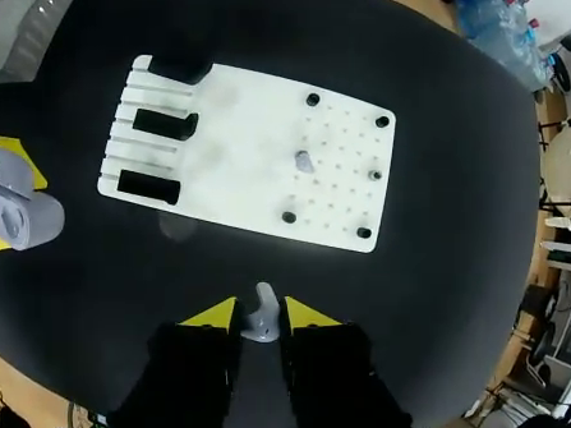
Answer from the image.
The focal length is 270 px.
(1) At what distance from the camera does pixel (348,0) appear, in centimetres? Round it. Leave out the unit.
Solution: 26
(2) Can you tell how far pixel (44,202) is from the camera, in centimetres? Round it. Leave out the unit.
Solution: 8
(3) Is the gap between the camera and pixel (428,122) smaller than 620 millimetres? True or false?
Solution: True
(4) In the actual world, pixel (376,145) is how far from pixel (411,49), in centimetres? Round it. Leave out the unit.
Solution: 16
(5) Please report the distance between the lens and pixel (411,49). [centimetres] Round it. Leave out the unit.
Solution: 28
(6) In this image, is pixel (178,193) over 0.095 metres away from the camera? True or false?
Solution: True
